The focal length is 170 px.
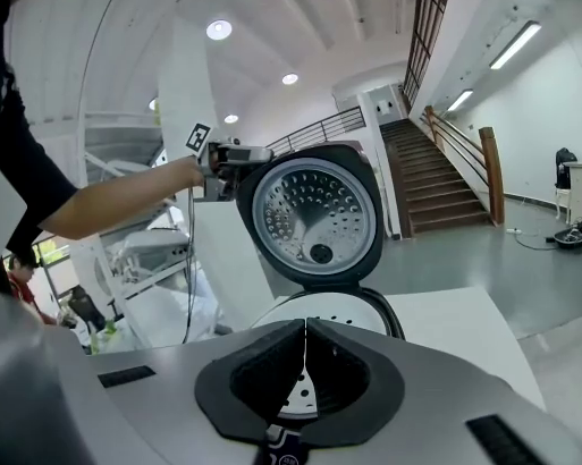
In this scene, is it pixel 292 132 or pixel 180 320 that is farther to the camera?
pixel 292 132

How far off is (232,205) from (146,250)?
510 mm

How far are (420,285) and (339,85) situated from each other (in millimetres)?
7526

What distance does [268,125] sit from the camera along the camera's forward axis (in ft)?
22.09

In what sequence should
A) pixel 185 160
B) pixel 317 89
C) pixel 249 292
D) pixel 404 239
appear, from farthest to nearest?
pixel 317 89 > pixel 404 239 > pixel 249 292 > pixel 185 160

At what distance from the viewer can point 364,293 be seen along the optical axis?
0.30 metres

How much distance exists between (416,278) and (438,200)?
1753 mm

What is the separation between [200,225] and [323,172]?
0.74 metres

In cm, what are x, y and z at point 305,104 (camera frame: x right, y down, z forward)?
(50.6, -516.2, 600.2)

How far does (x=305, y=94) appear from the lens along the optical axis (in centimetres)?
584.2

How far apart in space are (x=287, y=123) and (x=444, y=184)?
20.662 feet

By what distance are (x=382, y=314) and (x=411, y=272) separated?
1595 millimetres

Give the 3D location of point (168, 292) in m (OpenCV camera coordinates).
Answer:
(-1.435, 0.677, 1.725)

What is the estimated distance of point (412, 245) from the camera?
1.87 meters

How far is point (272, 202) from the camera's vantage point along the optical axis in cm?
33.6

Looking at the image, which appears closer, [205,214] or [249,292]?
[205,214]

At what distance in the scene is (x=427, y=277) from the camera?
4.066ft

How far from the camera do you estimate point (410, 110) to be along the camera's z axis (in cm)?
409.2

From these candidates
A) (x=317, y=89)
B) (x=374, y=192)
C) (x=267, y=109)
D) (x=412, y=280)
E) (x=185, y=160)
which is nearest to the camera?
(x=374, y=192)

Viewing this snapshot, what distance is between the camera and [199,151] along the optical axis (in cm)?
28.4

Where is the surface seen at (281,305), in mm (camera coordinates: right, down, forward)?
(-20, 151, 337)

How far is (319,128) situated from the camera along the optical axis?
6174mm

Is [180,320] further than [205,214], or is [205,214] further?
[180,320]
